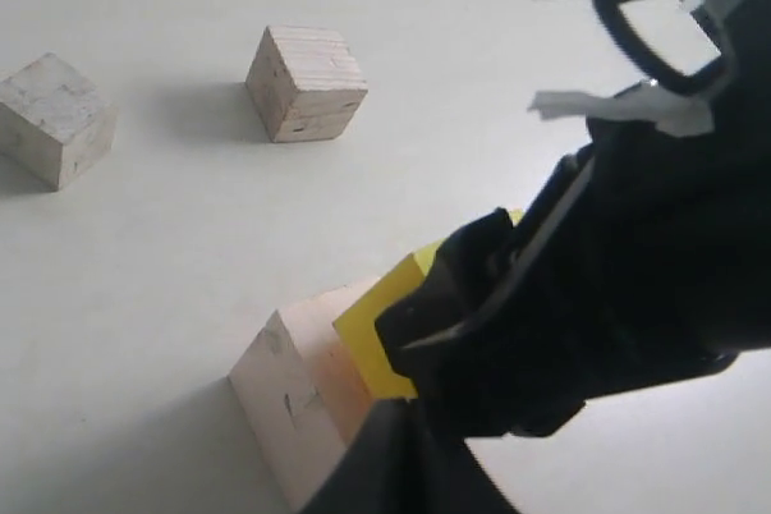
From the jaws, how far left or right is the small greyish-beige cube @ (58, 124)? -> Looks like 0.161 m left.
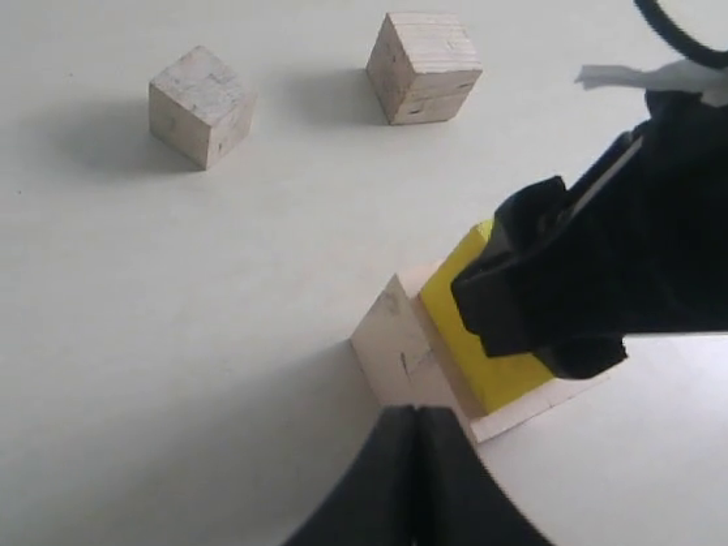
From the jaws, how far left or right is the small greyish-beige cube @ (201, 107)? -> Looks like 0.111 m left.
